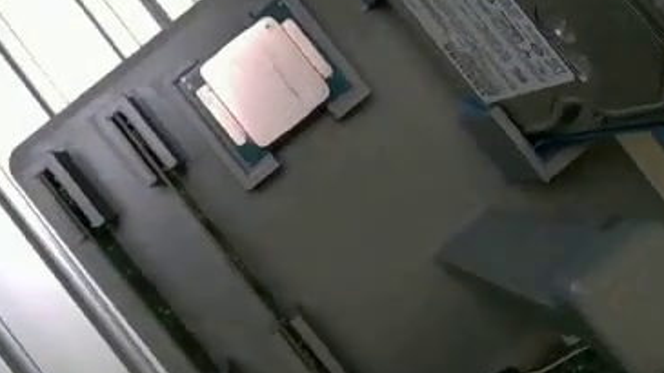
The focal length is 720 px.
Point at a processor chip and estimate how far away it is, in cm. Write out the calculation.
Location: (270, 73)
Edge pixels: (232, 40), (297, 125)
Size in the image = sqrt((297 - 232)^2 + (125 - 40)^2) = 107 px
True size: about 4.3 cm
Distance from the camera = focal length * true size / size in the image = 720 * 4.3 / 107 = 28.9 cm
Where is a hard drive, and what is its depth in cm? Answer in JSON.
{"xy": [564, 31], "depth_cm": 19.3}
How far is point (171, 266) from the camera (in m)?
0.30
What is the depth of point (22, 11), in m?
0.31
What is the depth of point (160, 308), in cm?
28.5
